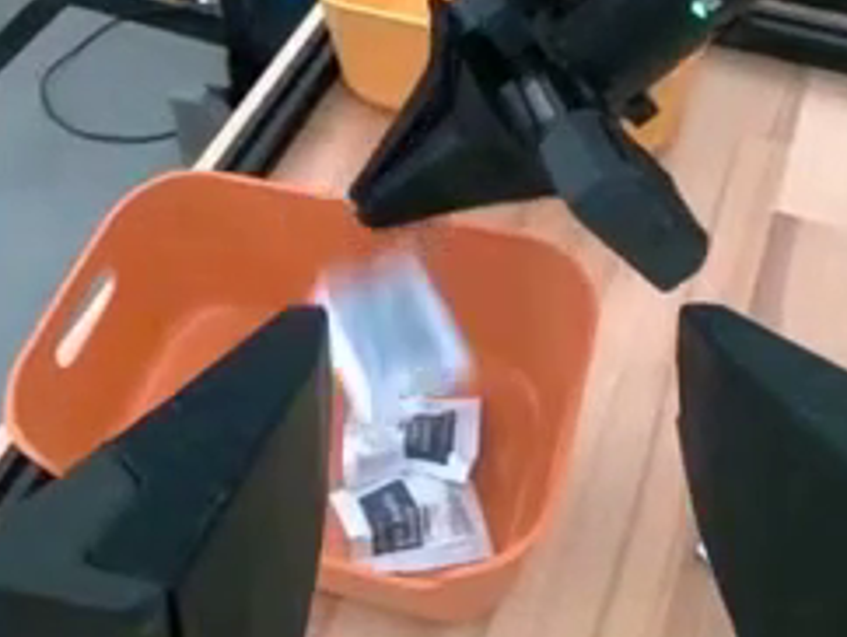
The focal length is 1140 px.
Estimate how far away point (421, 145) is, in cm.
38.7
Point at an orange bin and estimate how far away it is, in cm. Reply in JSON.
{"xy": [215, 246], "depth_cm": 50.0}
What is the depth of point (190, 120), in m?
1.775
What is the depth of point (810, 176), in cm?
57.8
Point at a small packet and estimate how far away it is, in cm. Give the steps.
Location: (411, 523)
Endpoints: (347, 535), (482, 511)
Size in the image = √((482 − 347)² + (535 − 511)²) = 137 px
Physical size ≈ 5.4 cm
Depth = focal length × physical size ÷ size in the image = 1140 × 5.4 ÷ 137 = 44.9 cm
